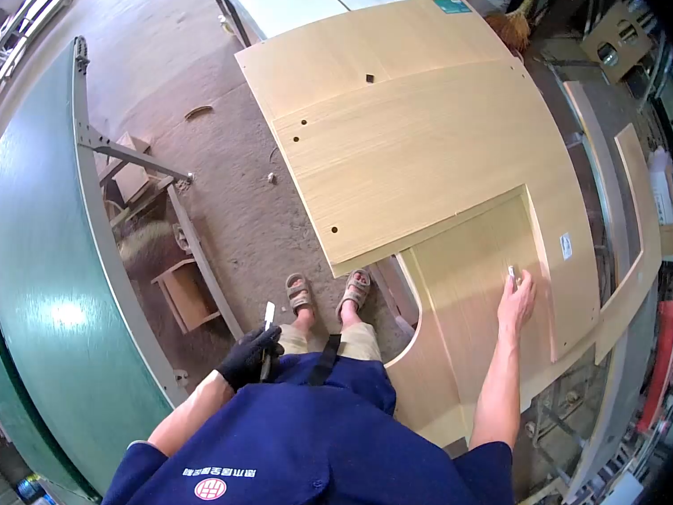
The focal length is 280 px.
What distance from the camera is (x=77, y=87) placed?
0.487 metres

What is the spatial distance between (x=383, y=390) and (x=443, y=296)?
0.234 m

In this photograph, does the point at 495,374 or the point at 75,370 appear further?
the point at 75,370

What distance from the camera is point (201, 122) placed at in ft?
4.319

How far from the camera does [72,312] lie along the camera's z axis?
0.501m

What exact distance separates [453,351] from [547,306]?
300mm

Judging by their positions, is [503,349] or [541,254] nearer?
[503,349]

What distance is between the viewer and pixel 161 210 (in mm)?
1318

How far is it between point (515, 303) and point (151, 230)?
1686 mm

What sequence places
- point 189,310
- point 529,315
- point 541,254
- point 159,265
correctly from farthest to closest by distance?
point 159,265
point 189,310
point 541,254
point 529,315

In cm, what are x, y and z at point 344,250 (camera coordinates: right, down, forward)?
(1.5, -0.4, 51.2)

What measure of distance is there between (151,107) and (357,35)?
1511 millimetres

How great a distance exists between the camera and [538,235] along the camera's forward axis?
0.528 meters

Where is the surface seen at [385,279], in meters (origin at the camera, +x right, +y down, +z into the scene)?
(0.214, 0.119, 1.190)

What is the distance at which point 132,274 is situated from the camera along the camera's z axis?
1297 millimetres

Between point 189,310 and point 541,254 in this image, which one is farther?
point 189,310

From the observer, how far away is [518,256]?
552 millimetres

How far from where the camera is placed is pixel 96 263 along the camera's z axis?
49.8 cm

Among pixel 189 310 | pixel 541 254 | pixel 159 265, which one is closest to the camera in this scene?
pixel 541 254

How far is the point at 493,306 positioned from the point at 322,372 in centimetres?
40.9

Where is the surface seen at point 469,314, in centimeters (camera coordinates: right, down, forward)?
(30.0, 13.7, 55.6)

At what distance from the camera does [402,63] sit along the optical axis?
512 millimetres

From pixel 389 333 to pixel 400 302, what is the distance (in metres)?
0.290
